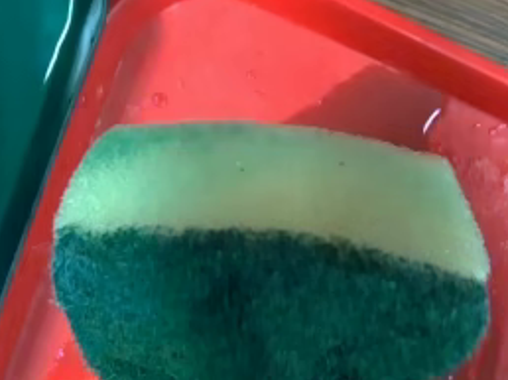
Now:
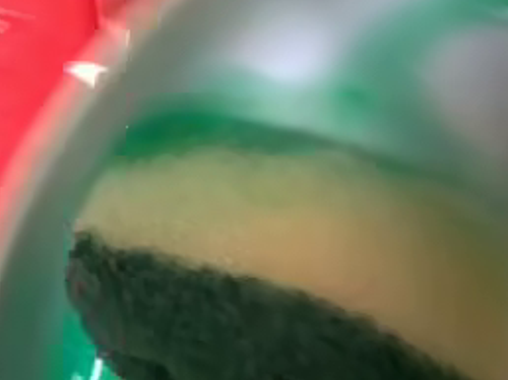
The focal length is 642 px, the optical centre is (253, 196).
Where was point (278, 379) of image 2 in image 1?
moved
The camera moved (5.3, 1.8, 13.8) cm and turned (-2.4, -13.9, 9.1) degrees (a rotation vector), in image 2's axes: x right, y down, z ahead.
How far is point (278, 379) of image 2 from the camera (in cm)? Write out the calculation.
Same point in image 1: it moved, so can't triangulate
Depth by eye ≈ 9.1 cm
